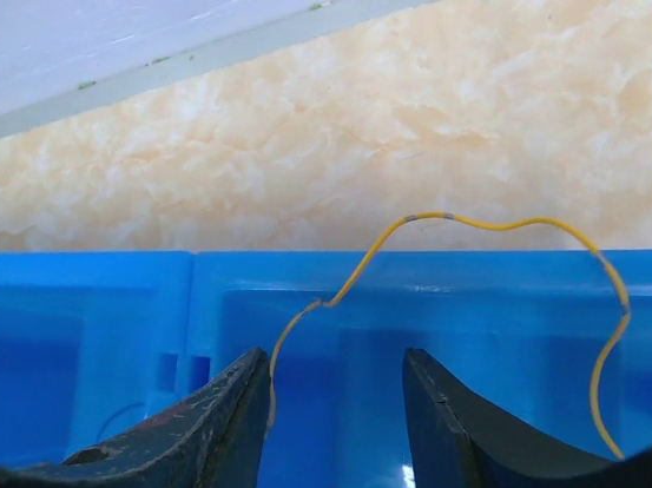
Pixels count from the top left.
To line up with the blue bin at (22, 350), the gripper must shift left.
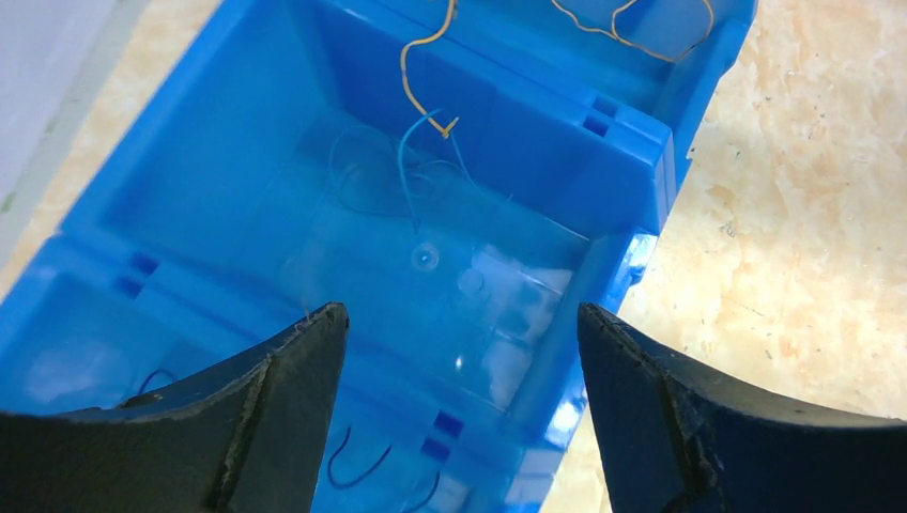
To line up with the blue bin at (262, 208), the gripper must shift left.
